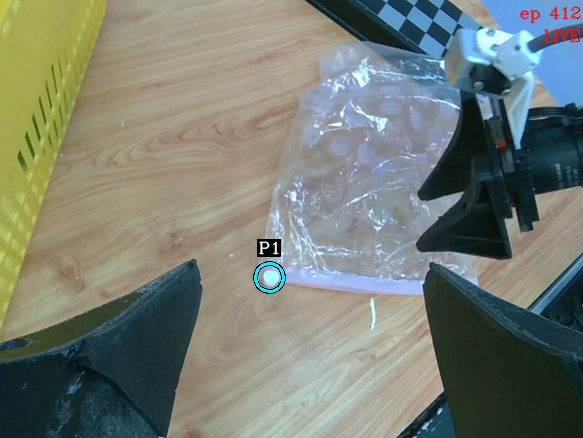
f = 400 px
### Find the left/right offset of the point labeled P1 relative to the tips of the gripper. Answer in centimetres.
Left 4.6 cm

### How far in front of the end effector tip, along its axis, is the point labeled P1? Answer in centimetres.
About 12.4 cm

